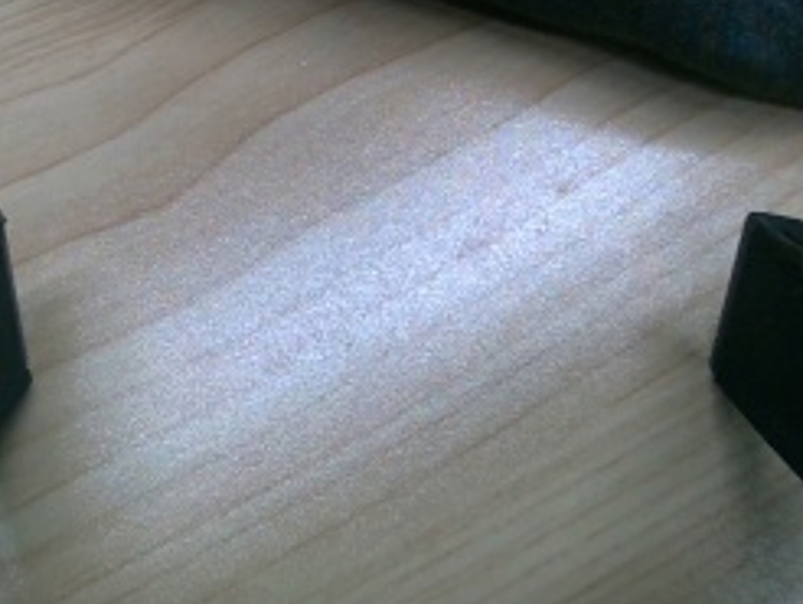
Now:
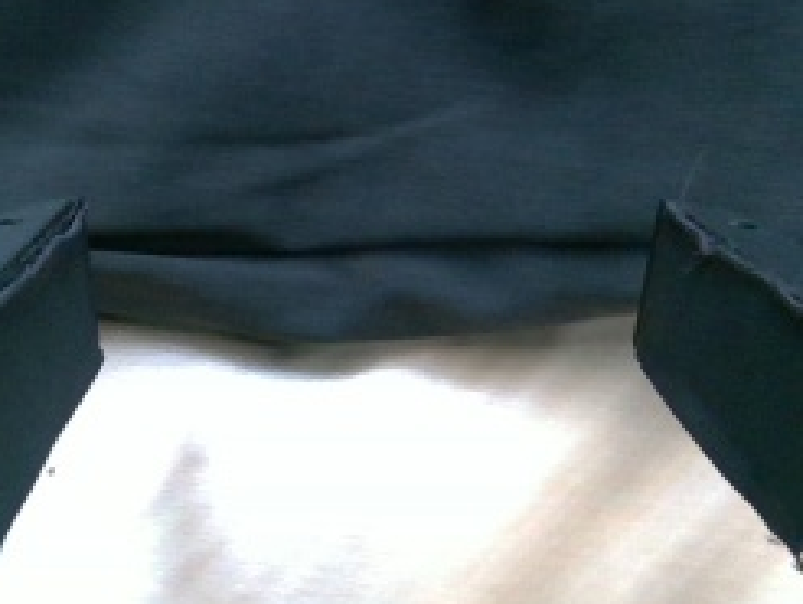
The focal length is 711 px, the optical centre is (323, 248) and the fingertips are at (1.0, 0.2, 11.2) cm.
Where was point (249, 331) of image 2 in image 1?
[681, 57]
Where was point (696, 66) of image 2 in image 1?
out of view
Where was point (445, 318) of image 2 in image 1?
out of view
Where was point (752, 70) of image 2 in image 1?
out of view
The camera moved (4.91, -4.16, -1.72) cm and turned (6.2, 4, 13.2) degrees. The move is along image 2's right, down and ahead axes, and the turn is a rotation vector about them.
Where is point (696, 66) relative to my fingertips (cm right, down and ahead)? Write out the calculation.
In image 1: out of view, so can't triangulate
Depth ~ 12.1 cm
Right of the camera = (x - centre x) * depth / focal length = (696 - 323) * 12.1 / 711 = 6.3 cm
Down from the camera = (y - centre y) * depth / focal length = (66 - 248) * 12.1 / 711 = -3.1 cm
Offset = (right, down, depth) - fingertips = (6.3, -3.1, 12.1) - (1.0, 0.2, 11.2) = (5.3, -3.3, 0.9) cm
If I closed now, would that point be between the fingertips? no
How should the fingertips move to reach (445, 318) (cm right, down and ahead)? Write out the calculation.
In image 1: out of view, so can't triangulate
Depth ~ 12.1 cm
Right of the camera = (x - centre x) * depth / focal length = (445 - 323) * 12.1 / 711 = 2.1 cm
Down from the camera = (y - centre y) * depth / focal length = (318 - 248) * 12.1 / 711 = 1.2 cm
Offset = (right, down, depth) - fingertips = (2.1, 1.2, 12.1) - (1.0, 0.2, 11.2) = (1.1, 1.0, 0.9) cm
If I closed now, would that point be between the fingertips? maybe
